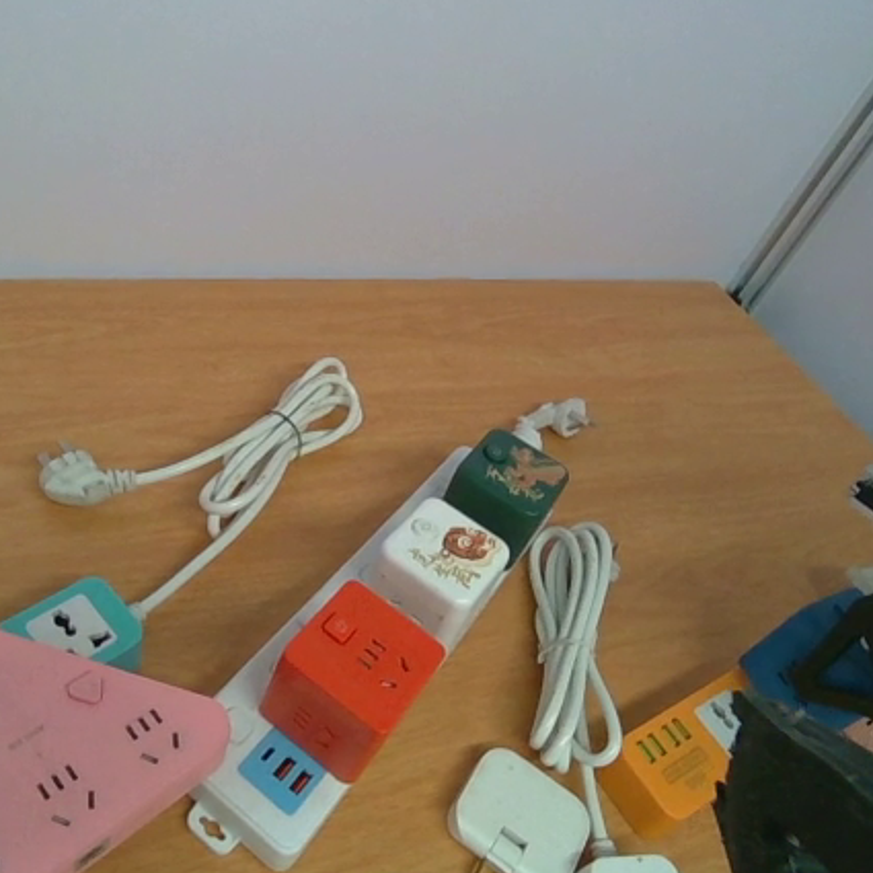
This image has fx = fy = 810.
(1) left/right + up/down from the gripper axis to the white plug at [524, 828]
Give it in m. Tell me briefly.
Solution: Shift it 0.093 meters right and 0.273 meters down.
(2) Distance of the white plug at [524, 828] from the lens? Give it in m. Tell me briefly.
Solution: Around 0.404 meters.
